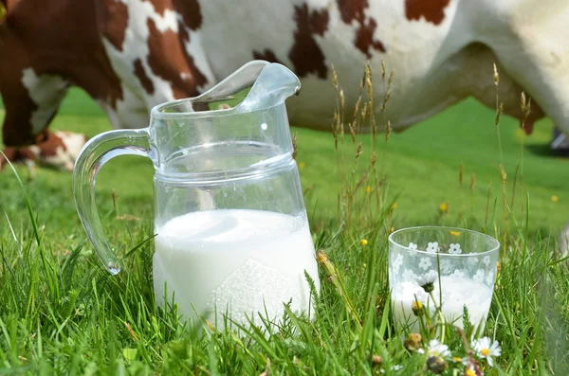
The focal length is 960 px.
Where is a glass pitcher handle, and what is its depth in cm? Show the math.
Pixel: (88, 176)
Edge pixels: (105, 267), (115, 131)
Size in pixels = √((115 - 105)² + (267 - 131)²) = 136 px
Real size ≈ 11.0 cm
Distance = focal length × real size / size in pixels = 960 × 11.0 / 136 = 77.6 cm
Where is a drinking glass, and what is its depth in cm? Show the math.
Pixel: (441, 272)
Edge pixels: (389, 276), (495, 273)
Size in pixels = √((495 - 389)² + (276 - 273)²) = 106 px
Real size ≈ 8.4 cm
Distance = focal length × real size / size in pixels = 960 × 8.4 / 106 = 76.1 cm
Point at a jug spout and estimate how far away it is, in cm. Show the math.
Pixel: (270, 88)
Edge pixels: (236, 111), (293, 73)
Size in pixels = √((293 - 236)² + (111 - 73)²) = 69 px
Real size ≈ 5.4 cm
Distance = focal length × real size / size in pixels = 960 × 5.4 / 69 = 75.1 cm
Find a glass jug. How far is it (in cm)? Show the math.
Pixel: (218, 199)
Edge pixels: (199, 97), (241, 322)
Size in pixels = √((241 - 199)² + (322 - 97)²) = 229 px
Real size ≈ 18.2 cm
Distance = focal length × real size / size in pixels = 960 × 18.2 / 229 = 76.3 cm
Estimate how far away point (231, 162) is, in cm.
76.7
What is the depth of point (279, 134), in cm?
77.4
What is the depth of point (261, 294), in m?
0.745
